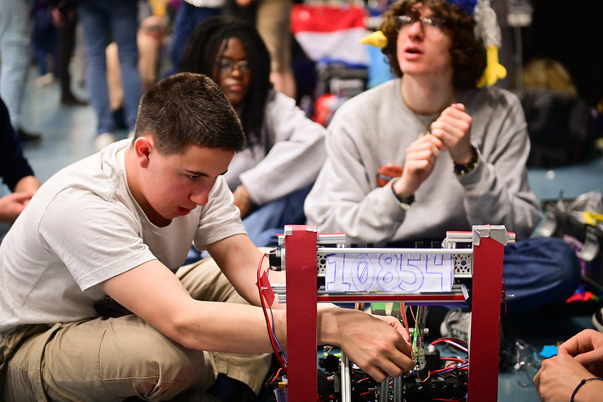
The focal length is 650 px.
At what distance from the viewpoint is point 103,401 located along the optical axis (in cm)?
158

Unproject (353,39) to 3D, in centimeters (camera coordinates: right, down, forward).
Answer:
(51, -159, 639)

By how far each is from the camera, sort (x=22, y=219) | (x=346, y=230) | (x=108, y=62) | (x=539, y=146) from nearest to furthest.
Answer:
(x=22, y=219) → (x=346, y=230) → (x=539, y=146) → (x=108, y=62)

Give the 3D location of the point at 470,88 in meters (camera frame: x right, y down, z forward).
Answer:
(0.62, -0.41, 2.38)

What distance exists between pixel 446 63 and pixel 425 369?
45.9 inches

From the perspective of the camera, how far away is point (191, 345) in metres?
1.42

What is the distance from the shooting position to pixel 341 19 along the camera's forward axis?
653 cm

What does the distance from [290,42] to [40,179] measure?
77.7 inches

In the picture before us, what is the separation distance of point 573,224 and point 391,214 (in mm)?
1075

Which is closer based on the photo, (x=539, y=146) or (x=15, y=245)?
(x=15, y=245)

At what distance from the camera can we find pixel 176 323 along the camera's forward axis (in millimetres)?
1388

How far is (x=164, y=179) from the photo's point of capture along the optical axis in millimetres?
1487

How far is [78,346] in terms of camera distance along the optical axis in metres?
1.55

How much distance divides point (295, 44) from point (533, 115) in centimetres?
205

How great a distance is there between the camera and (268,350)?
4.62 feet

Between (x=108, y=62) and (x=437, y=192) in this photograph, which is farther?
(x=108, y=62)

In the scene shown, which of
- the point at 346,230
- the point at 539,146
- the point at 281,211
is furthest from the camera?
the point at 539,146

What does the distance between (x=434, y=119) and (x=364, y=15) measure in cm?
469

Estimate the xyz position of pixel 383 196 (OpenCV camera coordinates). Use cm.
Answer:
(27, -2, 212)

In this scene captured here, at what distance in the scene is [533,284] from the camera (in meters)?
2.23

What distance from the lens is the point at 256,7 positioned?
4.48 metres

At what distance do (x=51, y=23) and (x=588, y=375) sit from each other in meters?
8.06

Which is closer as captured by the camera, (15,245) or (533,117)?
(15,245)
